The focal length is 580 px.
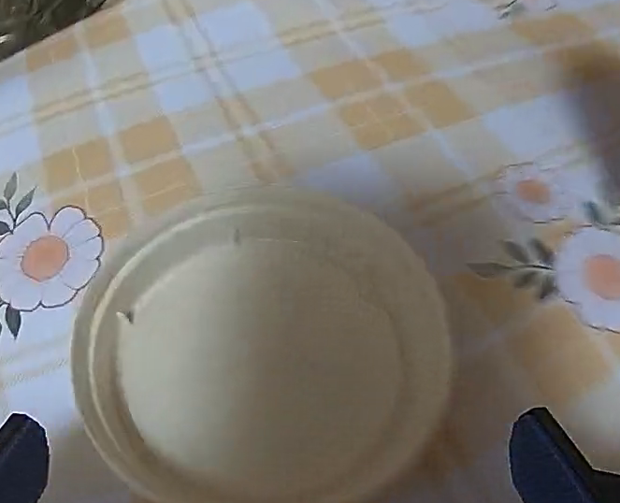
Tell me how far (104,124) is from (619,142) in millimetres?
198

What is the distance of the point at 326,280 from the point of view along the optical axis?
0.16 metres

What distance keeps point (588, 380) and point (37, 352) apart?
0.506 ft

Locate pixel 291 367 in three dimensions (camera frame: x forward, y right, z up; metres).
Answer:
(0.147, -0.005, -0.030)

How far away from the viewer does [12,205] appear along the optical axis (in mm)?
179

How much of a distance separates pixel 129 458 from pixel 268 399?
0.04m

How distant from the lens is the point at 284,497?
126 mm

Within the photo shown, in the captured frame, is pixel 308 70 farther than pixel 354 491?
Yes

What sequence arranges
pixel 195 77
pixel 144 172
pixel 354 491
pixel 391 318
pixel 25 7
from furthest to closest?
pixel 25 7 → pixel 195 77 → pixel 144 172 → pixel 391 318 → pixel 354 491

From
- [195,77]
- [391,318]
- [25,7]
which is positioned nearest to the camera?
[391,318]

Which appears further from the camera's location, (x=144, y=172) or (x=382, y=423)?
(x=144, y=172)

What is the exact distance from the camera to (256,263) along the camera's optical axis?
165mm

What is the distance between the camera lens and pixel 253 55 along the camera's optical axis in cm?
22.4

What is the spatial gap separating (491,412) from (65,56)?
0.22m

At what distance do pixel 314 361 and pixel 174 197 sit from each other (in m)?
0.07

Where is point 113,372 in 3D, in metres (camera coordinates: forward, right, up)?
(0.145, -0.052, -0.032)

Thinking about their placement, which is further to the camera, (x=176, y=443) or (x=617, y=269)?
(x=617, y=269)

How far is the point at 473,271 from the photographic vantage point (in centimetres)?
16.5

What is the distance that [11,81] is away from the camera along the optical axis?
0.715 ft

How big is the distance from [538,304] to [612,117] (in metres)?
0.10

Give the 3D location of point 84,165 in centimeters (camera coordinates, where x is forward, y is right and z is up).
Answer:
(18.9, -7.8, 3.0)

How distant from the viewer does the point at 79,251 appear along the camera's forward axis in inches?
6.60

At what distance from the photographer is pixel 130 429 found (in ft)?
0.44
